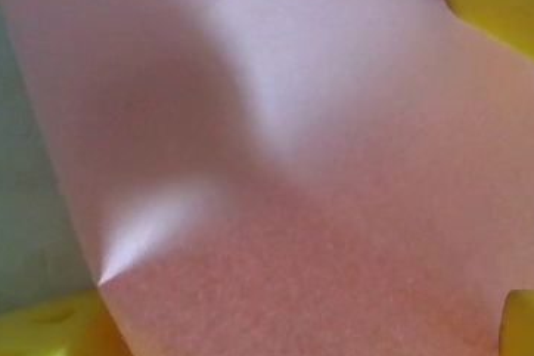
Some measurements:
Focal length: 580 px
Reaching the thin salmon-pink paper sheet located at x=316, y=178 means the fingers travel 0.0 in left, 0.6 in up and 0.6 in forward.
